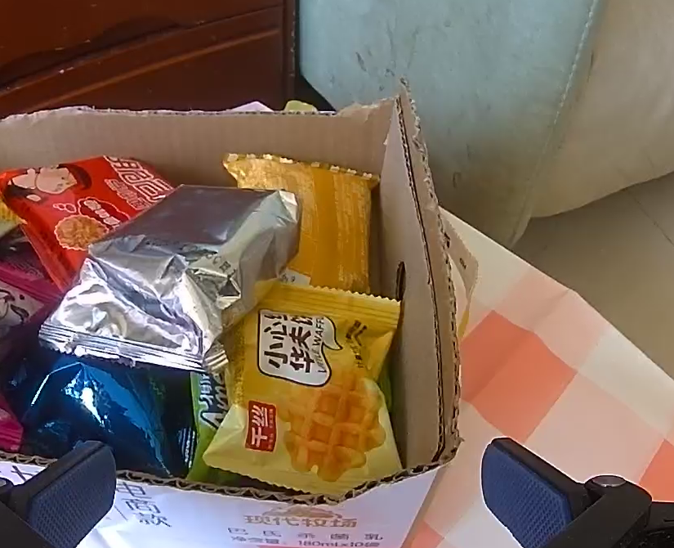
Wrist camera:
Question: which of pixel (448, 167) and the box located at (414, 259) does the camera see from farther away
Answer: Pixel (448, 167)

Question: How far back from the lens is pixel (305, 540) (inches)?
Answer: Approximately 8.0 in

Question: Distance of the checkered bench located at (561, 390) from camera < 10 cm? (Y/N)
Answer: N

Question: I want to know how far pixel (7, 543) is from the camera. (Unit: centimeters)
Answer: Approximately 6.7 cm

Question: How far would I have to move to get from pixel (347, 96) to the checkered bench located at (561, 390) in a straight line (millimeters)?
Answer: Approximately 402 mm

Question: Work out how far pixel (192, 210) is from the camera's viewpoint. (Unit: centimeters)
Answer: Approximately 21.2 cm

